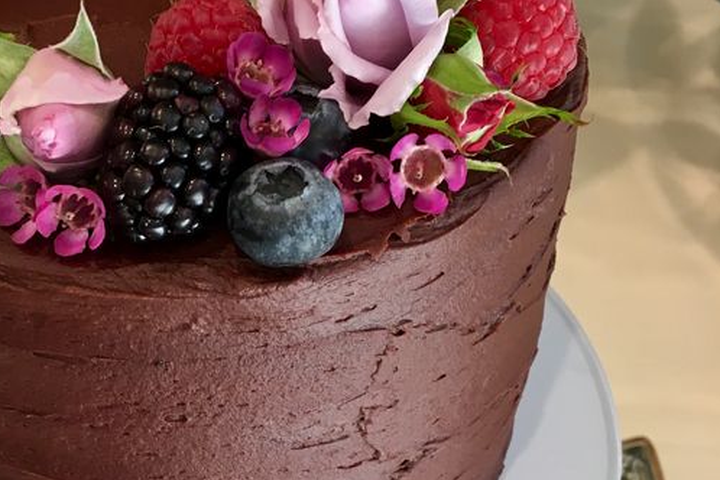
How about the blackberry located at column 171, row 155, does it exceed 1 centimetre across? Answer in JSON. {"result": true}
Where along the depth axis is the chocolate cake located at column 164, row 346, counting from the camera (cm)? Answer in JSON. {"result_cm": 37.4}
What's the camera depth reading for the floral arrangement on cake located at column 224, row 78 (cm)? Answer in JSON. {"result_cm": 38.3}
